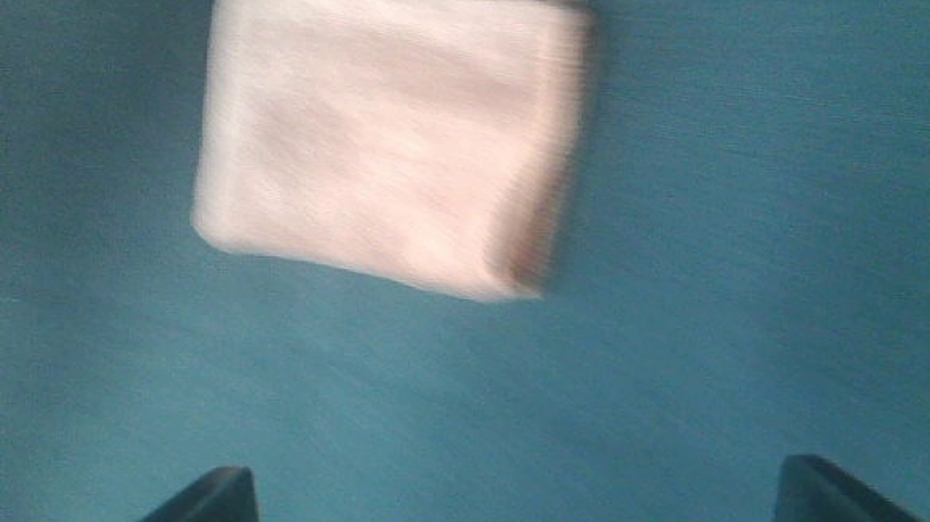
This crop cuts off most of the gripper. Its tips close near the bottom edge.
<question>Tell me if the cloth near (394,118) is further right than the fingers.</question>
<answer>no</answer>
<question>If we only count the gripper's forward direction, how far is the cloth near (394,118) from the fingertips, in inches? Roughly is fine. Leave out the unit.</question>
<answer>11</answer>
